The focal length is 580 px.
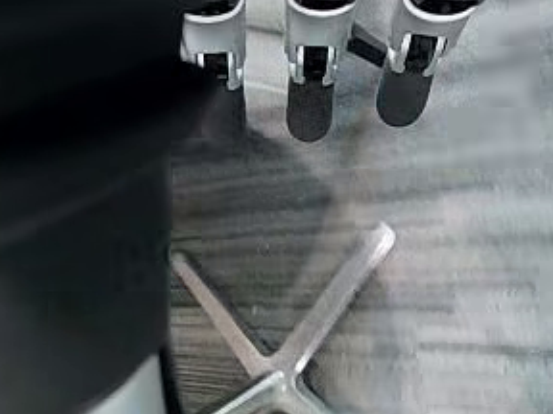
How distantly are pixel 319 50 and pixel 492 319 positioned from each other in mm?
531

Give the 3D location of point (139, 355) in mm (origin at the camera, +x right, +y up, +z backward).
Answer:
(-17, -18, -73)

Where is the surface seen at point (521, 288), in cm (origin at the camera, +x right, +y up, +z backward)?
(25.0, -8.3, -59.8)

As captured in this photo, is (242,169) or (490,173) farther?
(242,169)

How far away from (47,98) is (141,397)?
1.60 inches

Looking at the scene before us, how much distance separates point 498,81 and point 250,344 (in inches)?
16.03

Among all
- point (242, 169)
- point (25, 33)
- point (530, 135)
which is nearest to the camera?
point (25, 33)

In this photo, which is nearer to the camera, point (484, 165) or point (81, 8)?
point (81, 8)

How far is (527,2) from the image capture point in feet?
1.809

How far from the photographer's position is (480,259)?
61.5cm

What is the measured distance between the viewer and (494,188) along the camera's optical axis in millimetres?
596

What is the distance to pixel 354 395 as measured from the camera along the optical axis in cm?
72.0

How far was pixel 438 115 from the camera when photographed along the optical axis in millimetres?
613

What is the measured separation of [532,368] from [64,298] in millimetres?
633

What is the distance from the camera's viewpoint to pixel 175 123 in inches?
2.45

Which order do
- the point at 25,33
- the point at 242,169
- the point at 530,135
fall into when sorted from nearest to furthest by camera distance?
the point at 25,33
the point at 530,135
the point at 242,169

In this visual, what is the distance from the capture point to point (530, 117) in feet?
1.862

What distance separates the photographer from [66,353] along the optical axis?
6.5cm

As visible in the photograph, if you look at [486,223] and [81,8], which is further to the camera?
[486,223]

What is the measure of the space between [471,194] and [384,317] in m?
0.178

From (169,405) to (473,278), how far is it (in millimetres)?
586

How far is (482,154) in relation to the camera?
1.957 feet

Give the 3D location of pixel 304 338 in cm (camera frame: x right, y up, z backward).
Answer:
(3.2, -15.0, -67.6)
